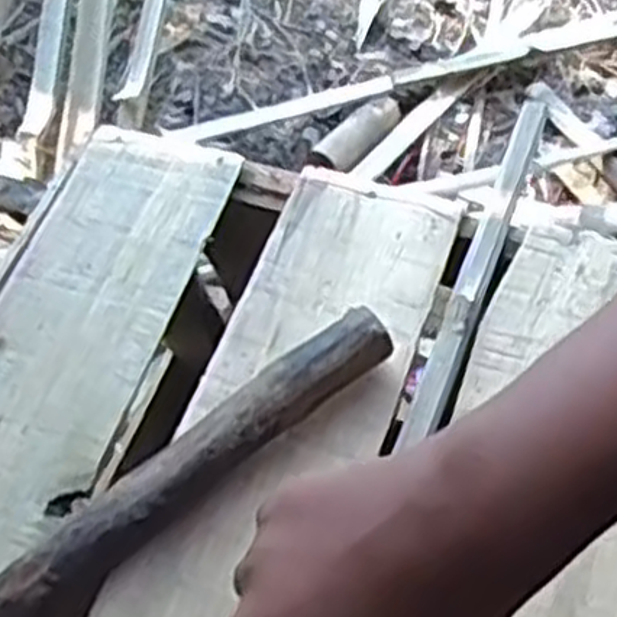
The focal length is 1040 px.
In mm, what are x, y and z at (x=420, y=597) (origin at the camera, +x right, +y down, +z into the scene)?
(36, 89, 331)

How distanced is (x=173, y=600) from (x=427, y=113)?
25.14 inches

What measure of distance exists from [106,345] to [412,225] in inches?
6.51

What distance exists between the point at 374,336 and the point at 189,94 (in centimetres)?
61.5

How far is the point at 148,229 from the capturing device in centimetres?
55.4

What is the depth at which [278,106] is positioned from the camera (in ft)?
3.294

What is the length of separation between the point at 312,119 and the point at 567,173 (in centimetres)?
25.0

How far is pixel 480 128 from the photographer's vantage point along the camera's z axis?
3.296 feet

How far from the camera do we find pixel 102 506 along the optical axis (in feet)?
1.492

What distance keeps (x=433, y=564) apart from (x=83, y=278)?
283mm

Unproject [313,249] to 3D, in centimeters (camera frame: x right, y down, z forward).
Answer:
(0.3, -3.1, 53.6)

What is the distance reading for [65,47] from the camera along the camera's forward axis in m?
0.891

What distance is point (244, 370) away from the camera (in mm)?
506

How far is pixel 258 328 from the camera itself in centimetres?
51.9

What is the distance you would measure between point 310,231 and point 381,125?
46.5 cm

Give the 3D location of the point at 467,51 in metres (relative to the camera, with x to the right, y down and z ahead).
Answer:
(0.164, -0.265, 1.043)

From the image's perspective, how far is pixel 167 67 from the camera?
104.7 centimetres

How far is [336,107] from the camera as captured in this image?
3.257 feet
